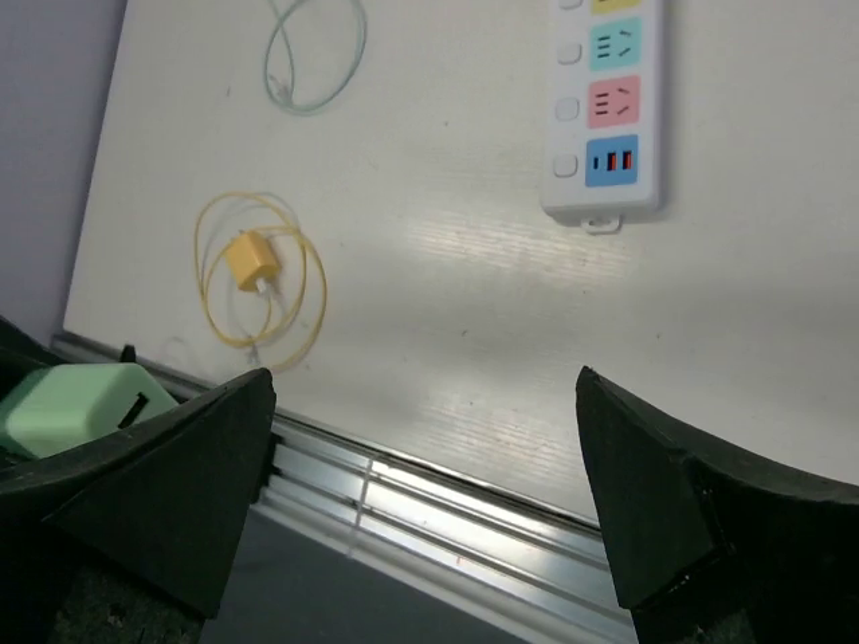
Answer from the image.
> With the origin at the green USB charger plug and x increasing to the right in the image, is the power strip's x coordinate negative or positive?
positive
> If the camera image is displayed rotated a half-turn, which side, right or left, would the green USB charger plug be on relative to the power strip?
right
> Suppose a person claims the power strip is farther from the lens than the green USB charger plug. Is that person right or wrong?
right
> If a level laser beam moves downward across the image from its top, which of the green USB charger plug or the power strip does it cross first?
the power strip
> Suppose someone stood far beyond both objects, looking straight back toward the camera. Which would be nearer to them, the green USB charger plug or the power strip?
the power strip
